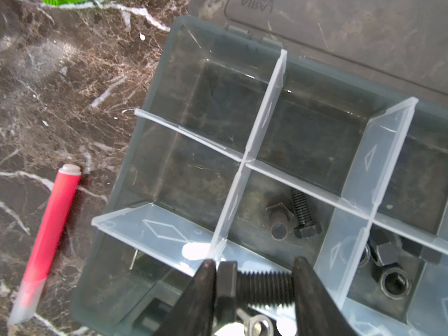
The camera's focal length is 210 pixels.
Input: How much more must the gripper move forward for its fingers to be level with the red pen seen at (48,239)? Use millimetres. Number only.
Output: 69
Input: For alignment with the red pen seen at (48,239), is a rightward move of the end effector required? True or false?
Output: false
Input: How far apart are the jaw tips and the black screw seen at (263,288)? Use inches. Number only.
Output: 0.3
